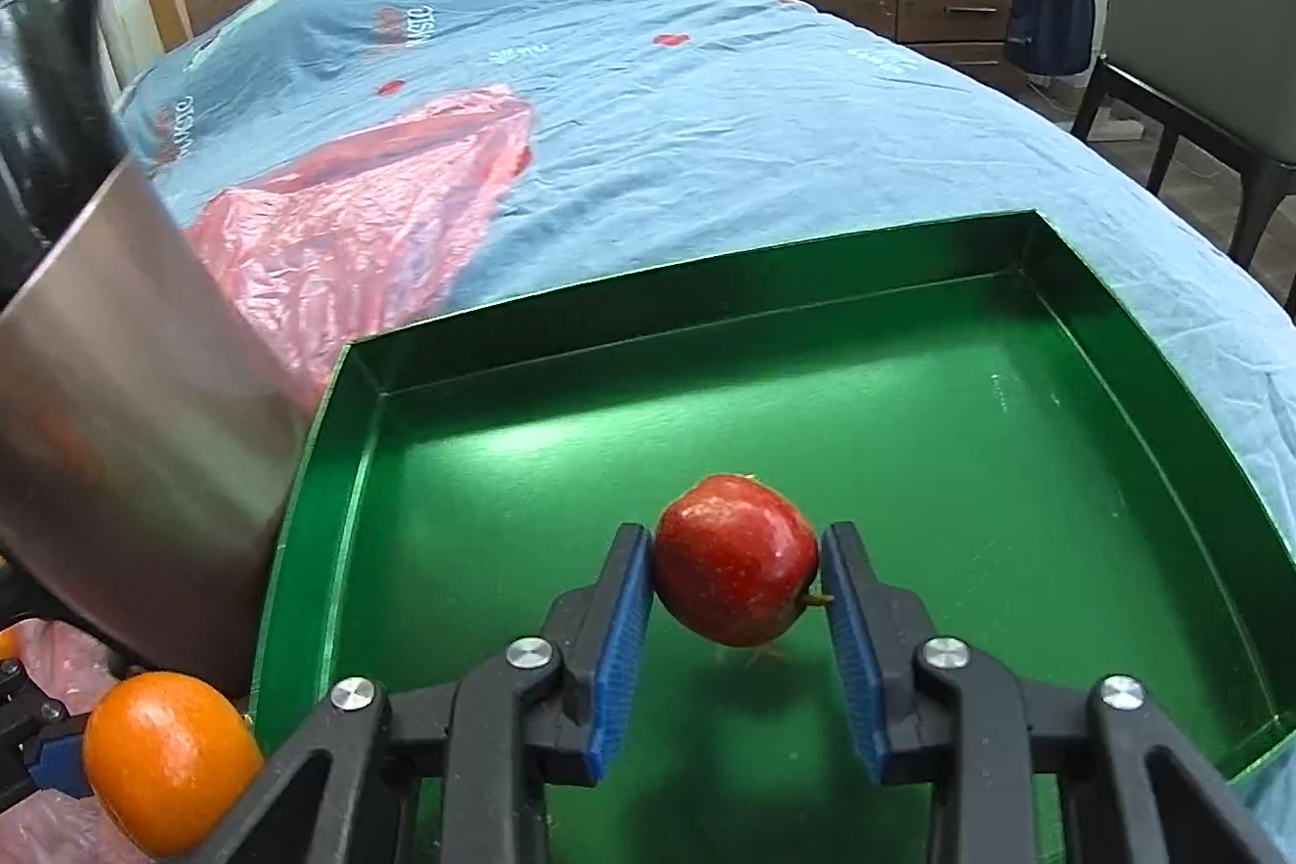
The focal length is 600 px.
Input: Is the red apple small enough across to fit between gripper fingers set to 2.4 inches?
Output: Yes
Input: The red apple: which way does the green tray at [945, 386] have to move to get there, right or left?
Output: left
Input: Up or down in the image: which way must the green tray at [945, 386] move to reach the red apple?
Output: down
